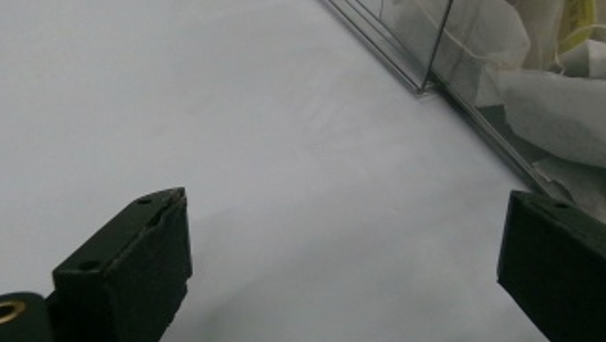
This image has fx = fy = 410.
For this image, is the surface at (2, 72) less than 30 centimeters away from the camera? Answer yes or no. Yes
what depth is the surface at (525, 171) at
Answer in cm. 14.0 centimeters
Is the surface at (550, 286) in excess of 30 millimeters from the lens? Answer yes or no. Yes
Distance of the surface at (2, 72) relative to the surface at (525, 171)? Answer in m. 0.205 meters
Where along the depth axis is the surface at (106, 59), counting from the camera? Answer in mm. 175 millimeters
